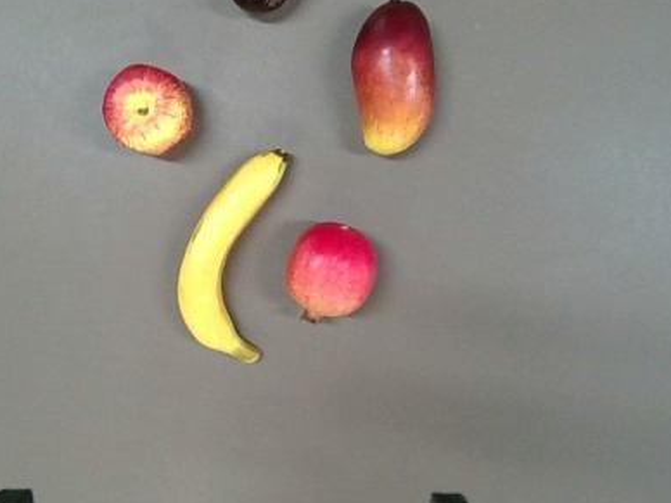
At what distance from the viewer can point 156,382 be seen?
24.43 inches

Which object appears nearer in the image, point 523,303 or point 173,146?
point 173,146

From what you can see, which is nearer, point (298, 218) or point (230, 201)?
point (230, 201)

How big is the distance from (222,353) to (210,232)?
12.2cm

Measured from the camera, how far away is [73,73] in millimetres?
589

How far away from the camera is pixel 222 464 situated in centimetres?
63.0

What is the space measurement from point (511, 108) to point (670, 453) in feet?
1.137

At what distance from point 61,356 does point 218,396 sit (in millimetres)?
156

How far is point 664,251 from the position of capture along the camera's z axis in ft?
2.008

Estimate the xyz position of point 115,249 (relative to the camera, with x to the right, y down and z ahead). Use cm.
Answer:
(-20.5, -0.2, 60.7)

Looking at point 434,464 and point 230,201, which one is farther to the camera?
point 434,464

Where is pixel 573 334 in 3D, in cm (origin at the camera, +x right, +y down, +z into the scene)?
(21.2, 7.5, 61.9)

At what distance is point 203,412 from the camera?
0.624m

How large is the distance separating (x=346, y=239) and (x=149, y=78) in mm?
205

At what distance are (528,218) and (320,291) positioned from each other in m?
0.200

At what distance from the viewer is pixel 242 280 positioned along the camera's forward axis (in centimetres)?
61.1

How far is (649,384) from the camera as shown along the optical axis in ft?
2.048

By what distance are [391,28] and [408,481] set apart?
1.326 ft

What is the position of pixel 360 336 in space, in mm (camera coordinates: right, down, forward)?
(22, 78, 618)

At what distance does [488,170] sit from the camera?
60.3 cm

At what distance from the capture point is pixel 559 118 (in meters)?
0.599
